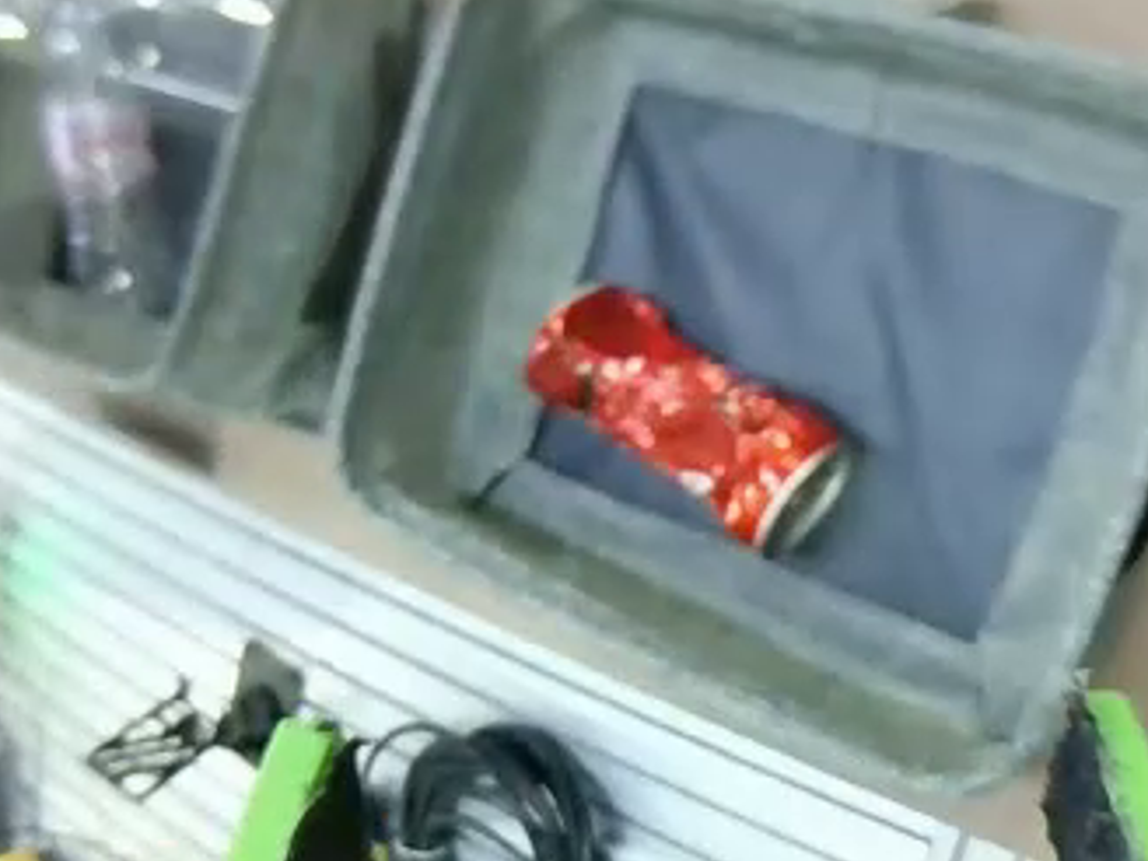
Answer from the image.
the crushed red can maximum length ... 12.4 centimetres
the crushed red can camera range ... 43.0 centimetres
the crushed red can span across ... 4.2 centimetres
